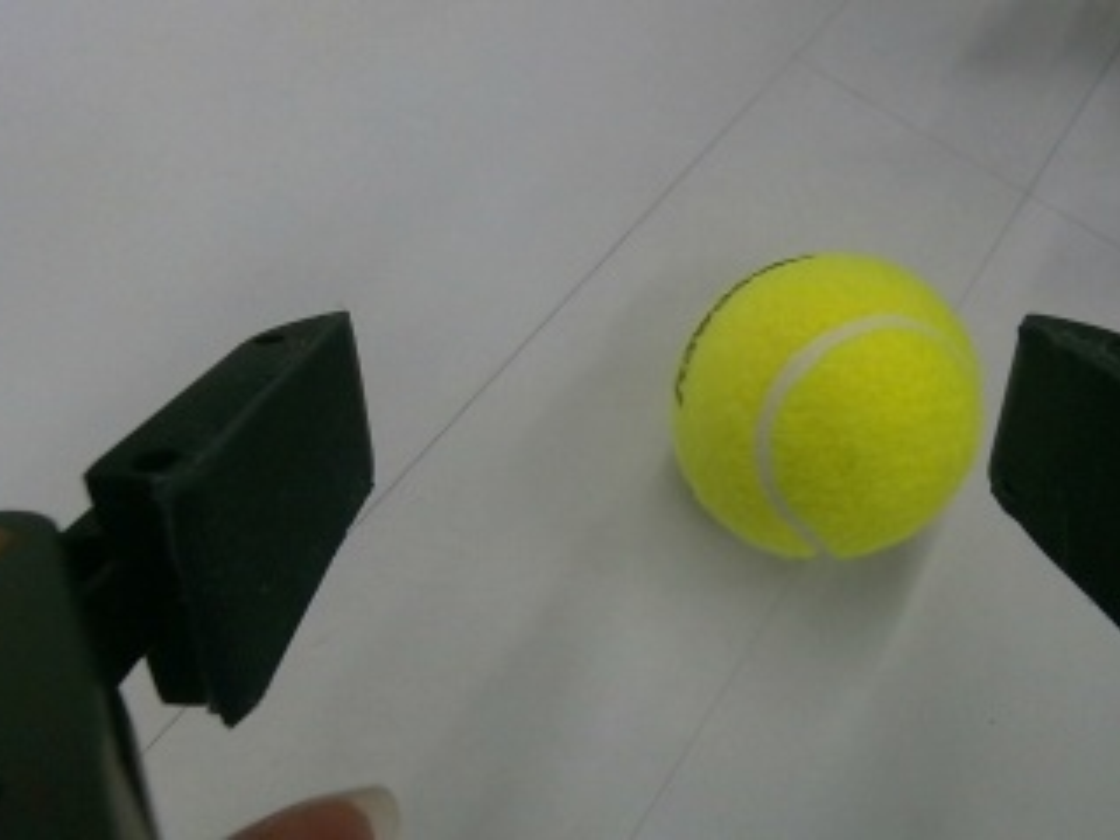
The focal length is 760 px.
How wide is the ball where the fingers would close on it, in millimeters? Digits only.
61
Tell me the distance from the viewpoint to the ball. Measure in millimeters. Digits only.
141
